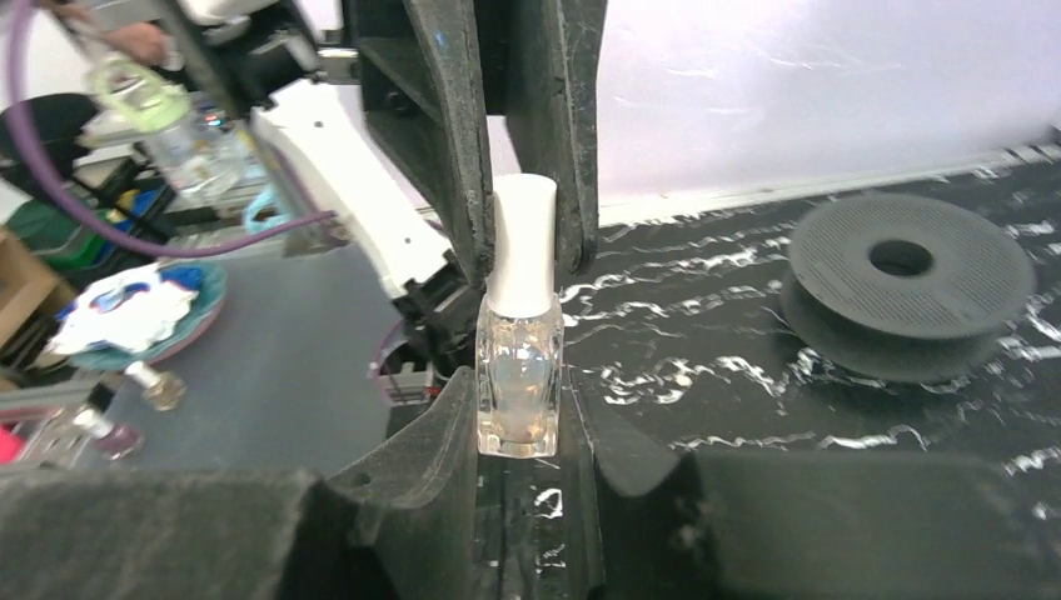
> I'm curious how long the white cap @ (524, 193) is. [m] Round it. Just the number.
0.03
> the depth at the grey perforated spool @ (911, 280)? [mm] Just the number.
492
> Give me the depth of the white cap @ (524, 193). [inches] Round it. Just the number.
5
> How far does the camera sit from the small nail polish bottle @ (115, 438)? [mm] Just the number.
592
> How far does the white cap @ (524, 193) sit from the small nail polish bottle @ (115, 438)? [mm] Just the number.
681
